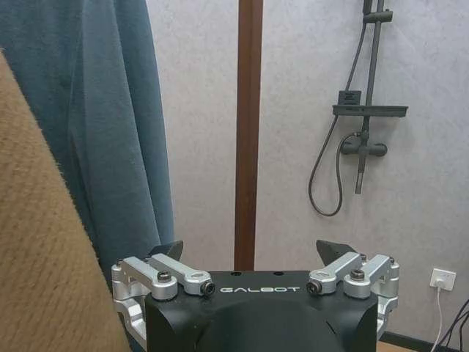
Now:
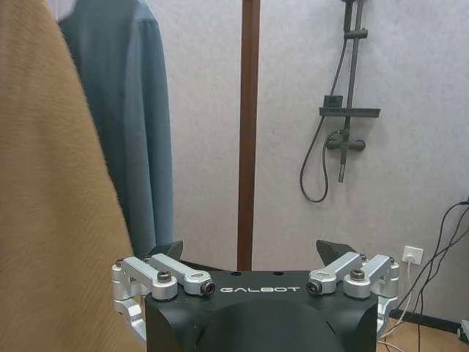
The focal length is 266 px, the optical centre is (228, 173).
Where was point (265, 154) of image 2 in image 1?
[268, 159]
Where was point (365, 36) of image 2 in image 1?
[389, 19]
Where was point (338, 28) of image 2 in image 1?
[356, 11]
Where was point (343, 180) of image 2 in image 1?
[361, 190]
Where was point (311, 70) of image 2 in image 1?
[323, 62]
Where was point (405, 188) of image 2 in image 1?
[435, 201]
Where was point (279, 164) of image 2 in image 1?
[285, 171]
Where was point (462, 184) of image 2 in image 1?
out of view
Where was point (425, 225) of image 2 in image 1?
[459, 245]
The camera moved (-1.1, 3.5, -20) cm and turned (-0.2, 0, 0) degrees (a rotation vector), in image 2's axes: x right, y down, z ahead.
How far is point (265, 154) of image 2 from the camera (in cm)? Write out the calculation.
In image 1: (268, 159)
Lens distortion: small
Corrected for the turn = (268, 159) rotated by (0.2, 0, 0) degrees = (268, 158)
Disparity in y = 158 - 154 = 4 px, too small to triangulate
Depth ~ 150.0 cm
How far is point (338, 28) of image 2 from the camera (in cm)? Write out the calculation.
In image 1: (356, 11)
Lens distortion: small
Corrected for the turn = (356, 11) rotated by (0.2, 0, 0) degrees = (356, 10)
Disparity in x = 356 - 338 = 18 px
Pixels from centre = 356 - 228 = 128 px
Depth = (focal length * move right - pixels from centre * move ahead) / disparity = (266 * (-1.1) - 128 * (-20)) / 18 = (-292.6 - (-2560)) / 18 = 2267.4 / 18 = 126.0 cm
